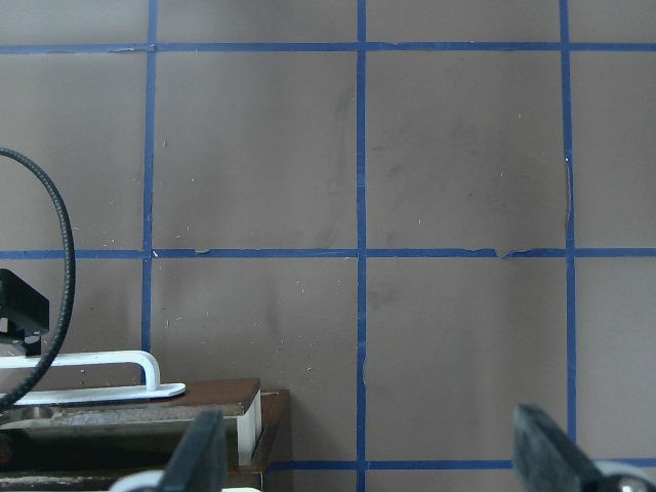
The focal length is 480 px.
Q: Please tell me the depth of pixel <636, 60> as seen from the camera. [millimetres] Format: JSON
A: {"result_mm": 551}
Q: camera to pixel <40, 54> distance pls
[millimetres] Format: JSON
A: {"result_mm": 548}
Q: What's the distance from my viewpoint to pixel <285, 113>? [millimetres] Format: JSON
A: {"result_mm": 548}
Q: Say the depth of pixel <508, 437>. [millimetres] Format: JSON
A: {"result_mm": 540}
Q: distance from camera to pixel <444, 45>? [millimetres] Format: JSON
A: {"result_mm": 551}
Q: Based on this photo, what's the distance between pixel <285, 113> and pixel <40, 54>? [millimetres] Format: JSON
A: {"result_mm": 292}
